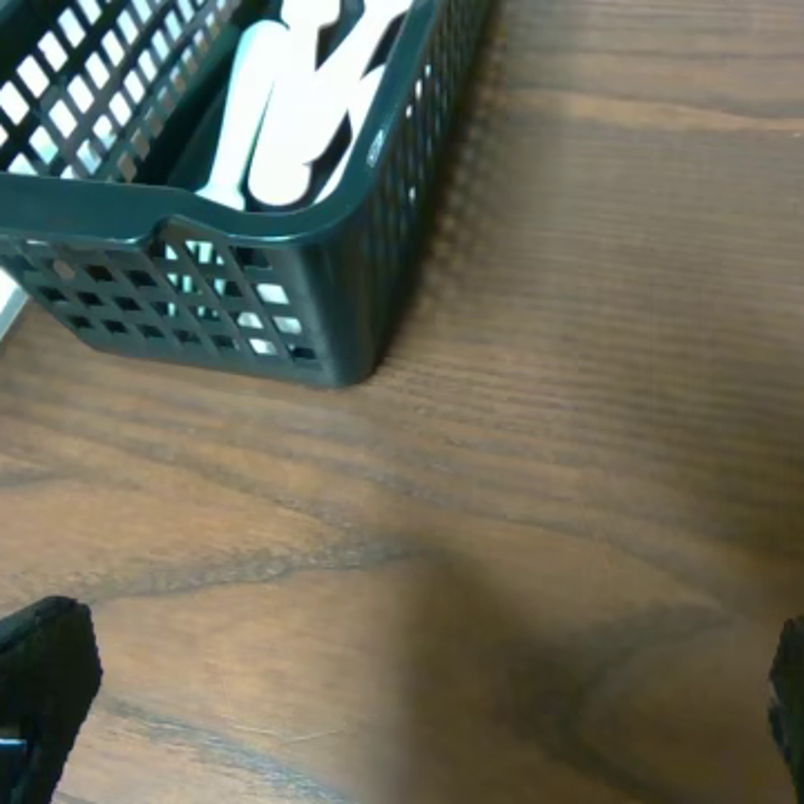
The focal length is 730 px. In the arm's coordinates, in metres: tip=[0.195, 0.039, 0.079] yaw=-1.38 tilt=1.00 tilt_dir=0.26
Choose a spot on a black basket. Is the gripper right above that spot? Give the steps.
Black basket: at (184, 280)
Going straight down, the gripper lands at: (471, 750)
Offset right in the picture ≈ -0.065 m
Offset up in the picture ≈ 0.098 m
Picture right, in the arm's axes = (cos(yaw), sin(yaw)) = (cos(-1.38), sin(-1.38)) = (0.190, -0.982)
Picture up, in the arm's axes = (-sin(yaw), cos(yaw)) = (0.982, 0.190)
Move = offset right · picture right + offset up · picture up = -0.065 · (0.190, -0.982) + 0.098 · (0.982, 0.190) = (0.084, 0.082) m
Goal = tip + move = (0.195, 0.039) + (0.084, 0.082) = (0.279, 0.121) m
Length of the move = √(0.084² + 0.082²) = 0.117 m
Lined up (within 0.02 m)? 0.117 ≥ 0.02, so no
